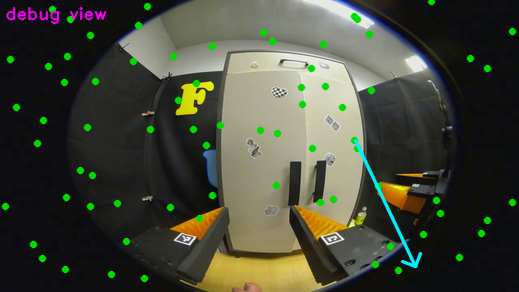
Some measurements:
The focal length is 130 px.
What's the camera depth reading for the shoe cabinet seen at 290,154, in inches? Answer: about 14.4 inches
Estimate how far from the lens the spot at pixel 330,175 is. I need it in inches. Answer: about 13.7 inches
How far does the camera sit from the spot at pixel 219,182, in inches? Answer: about 15.1 inches
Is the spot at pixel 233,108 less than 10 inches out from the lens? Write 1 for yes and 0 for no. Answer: 0
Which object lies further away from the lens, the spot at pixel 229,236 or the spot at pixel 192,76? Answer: the spot at pixel 192,76
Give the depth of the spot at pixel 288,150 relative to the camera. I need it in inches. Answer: about 14.4 inches
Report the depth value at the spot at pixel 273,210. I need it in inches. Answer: about 14.4 inches
